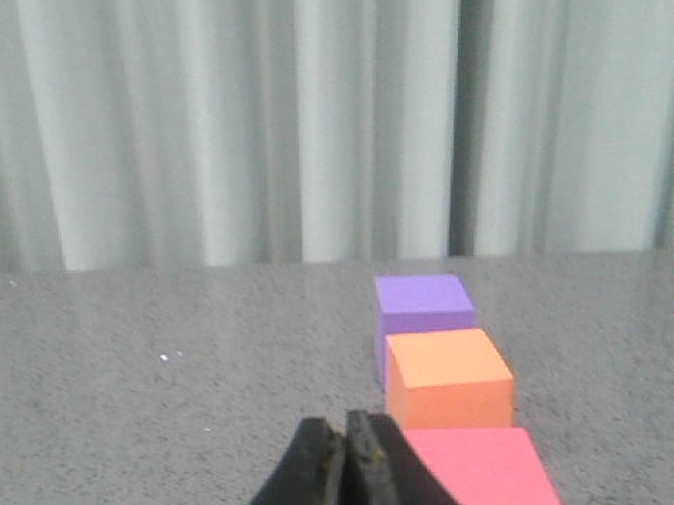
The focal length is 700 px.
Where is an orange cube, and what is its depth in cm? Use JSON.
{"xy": [448, 376], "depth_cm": 38.0}
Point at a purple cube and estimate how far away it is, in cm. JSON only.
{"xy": [414, 302], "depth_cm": 47.3}
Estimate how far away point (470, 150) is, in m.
0.697
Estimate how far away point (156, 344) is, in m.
0.551
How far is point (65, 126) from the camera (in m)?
0.637
